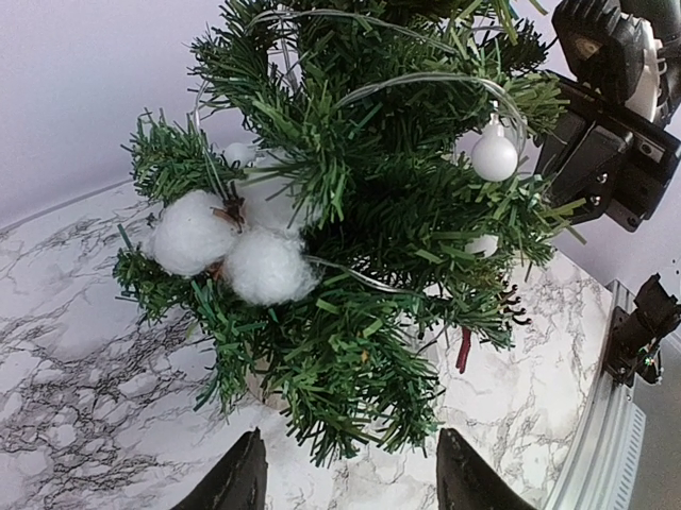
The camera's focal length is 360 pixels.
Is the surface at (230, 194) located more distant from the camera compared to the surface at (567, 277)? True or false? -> False
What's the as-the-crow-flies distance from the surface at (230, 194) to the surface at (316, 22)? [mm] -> 82
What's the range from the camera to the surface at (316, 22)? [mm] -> 128
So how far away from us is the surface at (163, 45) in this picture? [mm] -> 423
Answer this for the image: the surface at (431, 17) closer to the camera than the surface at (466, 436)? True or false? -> True
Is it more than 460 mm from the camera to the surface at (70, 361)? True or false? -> False
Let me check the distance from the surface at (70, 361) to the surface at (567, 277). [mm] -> 768
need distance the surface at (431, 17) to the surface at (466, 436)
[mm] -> 361
